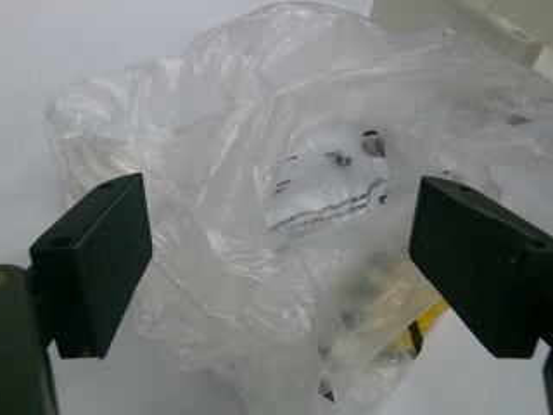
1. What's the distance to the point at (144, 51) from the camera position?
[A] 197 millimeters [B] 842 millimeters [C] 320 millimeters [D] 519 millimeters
C
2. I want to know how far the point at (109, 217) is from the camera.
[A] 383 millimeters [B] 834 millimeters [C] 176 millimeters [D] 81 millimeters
D
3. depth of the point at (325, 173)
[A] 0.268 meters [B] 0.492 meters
A
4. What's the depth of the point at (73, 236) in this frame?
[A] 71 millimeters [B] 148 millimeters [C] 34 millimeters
A
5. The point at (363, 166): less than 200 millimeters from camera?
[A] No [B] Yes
A
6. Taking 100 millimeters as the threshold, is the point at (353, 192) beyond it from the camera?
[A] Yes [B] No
A
